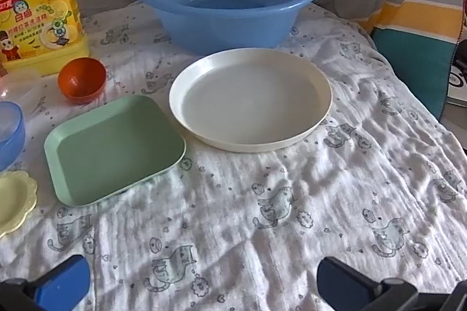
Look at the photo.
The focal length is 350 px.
Would the green plate near (124, 142) turn out too wide for fingers spreading to 30 cm?
A) No
B) Yes
A) No
Moving the green plate near (124, 142) horizontally to reach the white plate near (240, 99): right or left?
A) left
B) right
B) right
Which side of the image would the yellow scalloped plate near (3, 200) move toward on its way to the green plate near (124, 142), the left or the right?
A) right
B) left
A) right
Horizontal position check: is the cat-print cloth near (203, 258) right or left of the yellow scalloped plate near (3, 200) in the image?
A) left
B) right
B) right
Which direction on screen, down or up, brings the green plate near (124, 142) to the yellow scalloped plate near (3, 200)?
A) up
B) down
B) down
Considering only the image's vertical axis, to reach the cat-print cloth near (203, 258), which way does the white plate near (240, 99) need to move?
A) up
B) down
B) down
